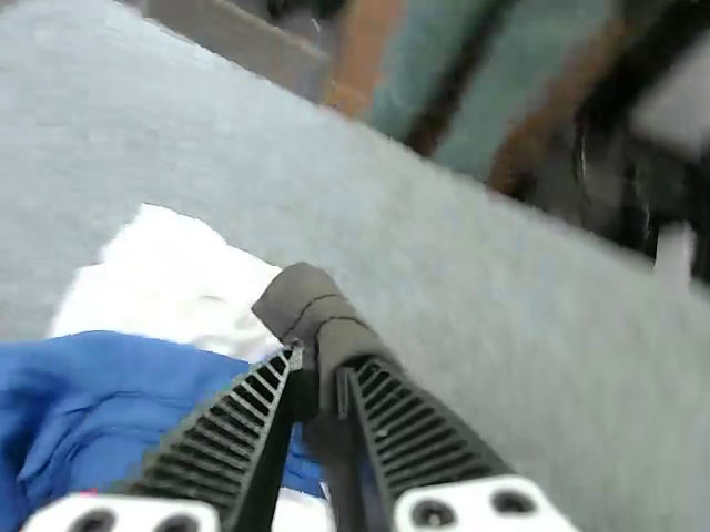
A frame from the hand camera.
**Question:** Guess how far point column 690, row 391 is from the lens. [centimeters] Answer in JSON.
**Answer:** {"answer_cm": 36.4}

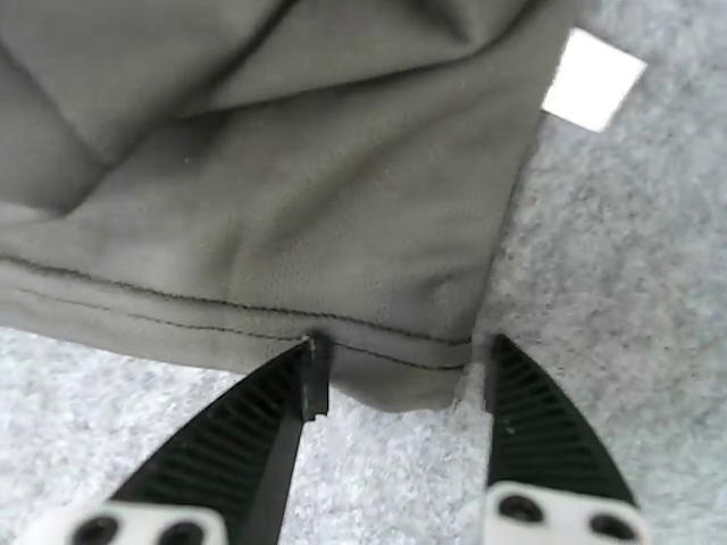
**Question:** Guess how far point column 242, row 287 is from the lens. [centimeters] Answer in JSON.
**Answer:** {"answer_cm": 11.3}

